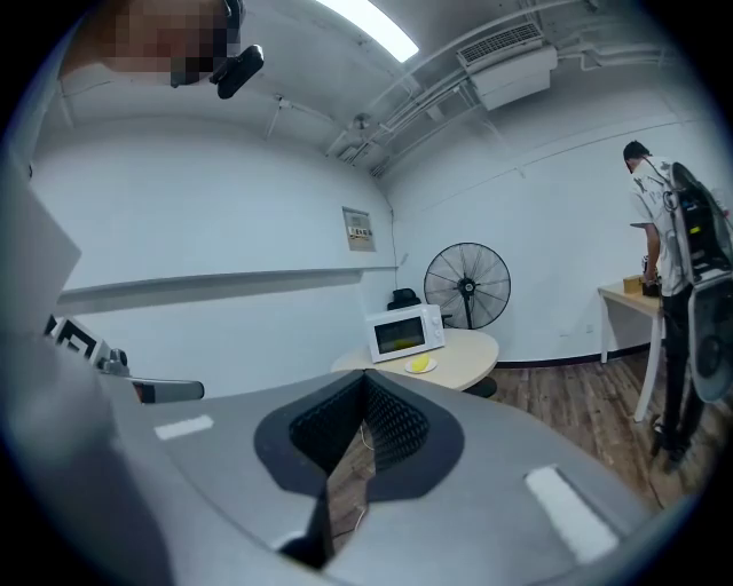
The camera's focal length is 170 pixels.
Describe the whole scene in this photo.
A fisheye view looks past a grey and black gripper into a white-walled room with a wooden-look floor. Several furnishings and appliances stand toward the back, with pipes and a vent unit overhead. A person stands at the right, and part of another person's head shows at the upper left.
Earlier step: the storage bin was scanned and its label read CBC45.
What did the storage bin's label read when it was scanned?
CBC45
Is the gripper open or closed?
The gripper is partly open, with a gap between its jaws.
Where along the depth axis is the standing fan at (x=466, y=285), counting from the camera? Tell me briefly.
Estimated at 142 cm.
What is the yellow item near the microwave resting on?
A small white plate
